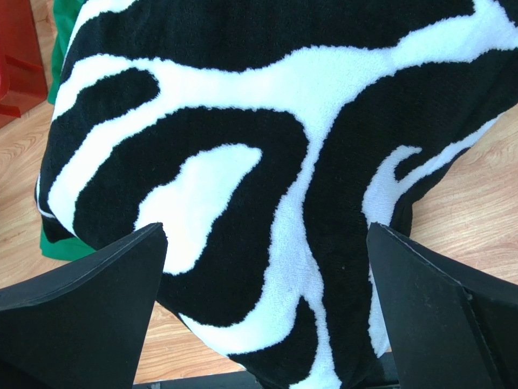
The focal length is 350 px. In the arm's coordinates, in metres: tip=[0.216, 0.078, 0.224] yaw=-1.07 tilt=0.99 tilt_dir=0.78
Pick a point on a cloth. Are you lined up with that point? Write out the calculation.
Cloth: at (265, 120)
Going straight down, the gripper lands at: (318, 225)
Error right in the picture: about -0.023 m
Error up in the picture: about 0.064 m
Picture right, in the arm's axes = (cos(yaw), sin(yaw)) = (cos(-1.07), sin(-1.07)) = (0.480, -0.877)
Picture up, in the arm's axes = (-sin(yaw), cos(yaw)) = (0.877, 0.480)
Move = error right * picture right + error up * picture up = -0.023 * (0.480, -0.877) + 0.064 * (0.877, 0.480) = (0.045, 0.051) m
Goal = tip + move = (0.216, 0.078) + (0.045, 0.051) = (0.261, 0.129) m
Distance to move = sqrt(0.045^2 + 0.051^2) = 0.068 m
Lined up (within 0.02 m)? 0.068 >= 0.02, so no
